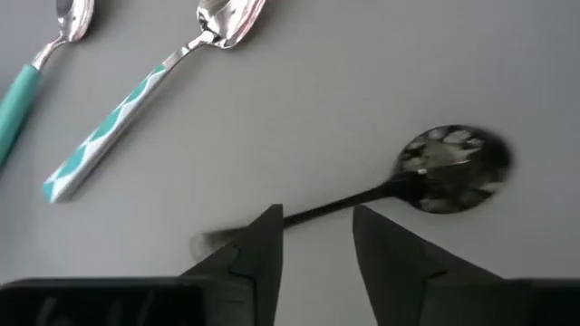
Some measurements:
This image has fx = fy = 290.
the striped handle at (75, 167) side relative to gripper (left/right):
Left
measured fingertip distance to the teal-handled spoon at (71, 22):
205 mm
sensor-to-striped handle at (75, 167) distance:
181 mm
